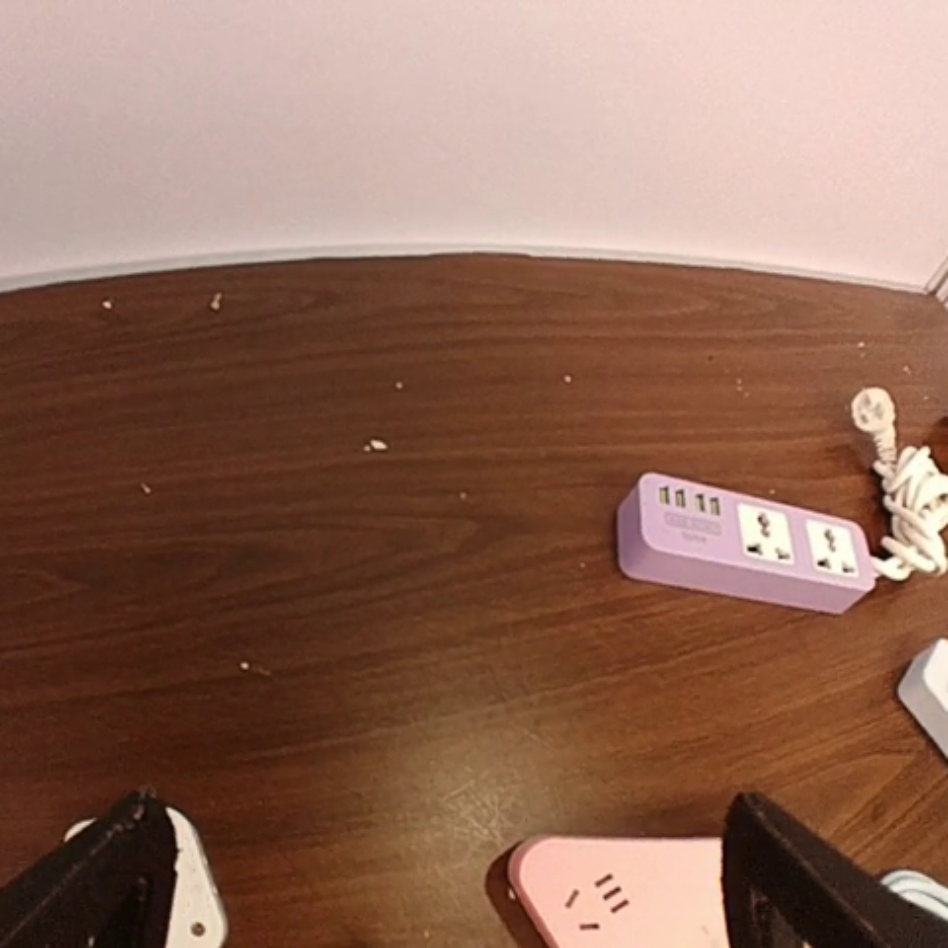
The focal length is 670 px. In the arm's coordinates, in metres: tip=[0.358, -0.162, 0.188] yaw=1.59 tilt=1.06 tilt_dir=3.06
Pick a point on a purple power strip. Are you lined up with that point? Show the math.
Purple power strip: pixel (690, 534)
Spot straight below the gripper: (369, 880)
Error right in the picture ≈ 0.153 m
Error up in the picture ≈ 0.165 m
Picture right, in the arm's axes = (cos(yaw), sin(yaw)) = (cos(1.59), sin(1.59)) = (-0.019, 1.000)
Picture up, in the arm's axes = (-sin(yaw), cos(yaw)) = (-1.000, -0.019)
Move = error right × picture right + error up × picture up = 0.153 × (-0.019, 1.000) + 0.165 × (-1.000, -0.019) = (-0.168, 0.150) m
New position = tip + move = (0.358, -0.162) + (-0.168, 0.150) = (0.190, -0.012) m
Distance to move = √((-0.168)² + 0.150²) = 0.225 m
Lined up (within 0.02 m)? 0.225 ≥ 0.02, so no
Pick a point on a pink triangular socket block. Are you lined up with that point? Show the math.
Pink triangular socket block: pixel (593, 893)
Spot straight below the gripper: (369, 880)
Error right in the picture ≈ 0.083 m
Error up in the picture ≈ -0.007 m
Picture right, in the arm's axes = (cos(yaw), sin(yaw)) = (cos(1.59), sin(1.59)) = (-0.019, 1.000)
Picture up, in the arm's axes = (-sin(yaw), cos(yaw)) = (-1.000, -0.019)
Move = error right × picture right + error up × picture up = 0.083 × (-0.019, 1.000) + (-0.007) × (-1.000, -0.019) = (0.005, 0.083) m
New position = tip + move = (0.358, -0.162) + (0.005, 0.083) = (0.363, -0.079) m
Distance to move = √(0.005² + 0.083²) = 0.083 m
Lined up (within 0.02 m)? 0.083 ≥ 0.02, so no
